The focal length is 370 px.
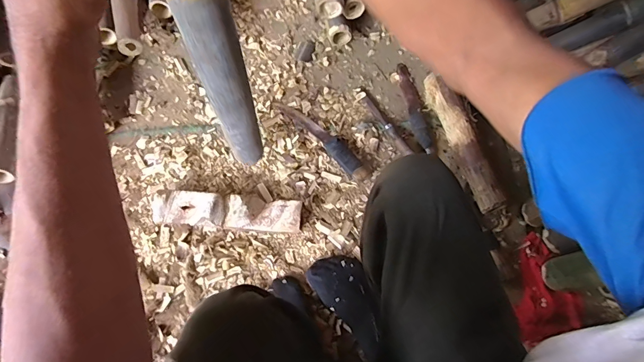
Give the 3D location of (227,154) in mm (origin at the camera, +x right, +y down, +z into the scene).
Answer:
(-218, -61, 846)

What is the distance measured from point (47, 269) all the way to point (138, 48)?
0.737 metres

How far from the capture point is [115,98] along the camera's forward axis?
887 mm

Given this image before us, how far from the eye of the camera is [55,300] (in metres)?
0.202

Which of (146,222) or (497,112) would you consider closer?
(497,112)

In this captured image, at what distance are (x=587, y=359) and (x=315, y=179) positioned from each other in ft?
2.088

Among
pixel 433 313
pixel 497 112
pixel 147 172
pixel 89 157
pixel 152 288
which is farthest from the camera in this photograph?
pixel 147 172

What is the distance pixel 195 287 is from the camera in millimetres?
730

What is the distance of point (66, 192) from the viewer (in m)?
0.218

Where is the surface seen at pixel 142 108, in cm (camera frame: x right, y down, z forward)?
(-43.1, -17.4, 88.0)

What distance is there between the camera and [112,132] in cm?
85.1

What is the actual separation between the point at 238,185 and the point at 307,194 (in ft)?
0.509

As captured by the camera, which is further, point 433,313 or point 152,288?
point 152,288

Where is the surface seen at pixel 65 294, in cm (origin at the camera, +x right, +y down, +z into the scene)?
(-14.4, 6.4, 20.6)

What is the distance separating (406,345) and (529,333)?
0.423 m

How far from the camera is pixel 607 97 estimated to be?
22.3 centimetres

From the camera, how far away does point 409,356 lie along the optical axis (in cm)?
41.9

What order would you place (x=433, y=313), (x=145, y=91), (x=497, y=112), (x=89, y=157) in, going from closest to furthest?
(x=89, y=157) < (x=497, y=112) < (x=433, y=313) < (x=145, y=91)

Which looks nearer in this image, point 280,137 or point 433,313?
point 433,313

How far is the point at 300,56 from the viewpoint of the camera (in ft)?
3.111

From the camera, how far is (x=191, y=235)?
2.531ft

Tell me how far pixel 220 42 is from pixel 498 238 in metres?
0.673

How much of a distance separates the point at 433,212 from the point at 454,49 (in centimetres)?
15.5
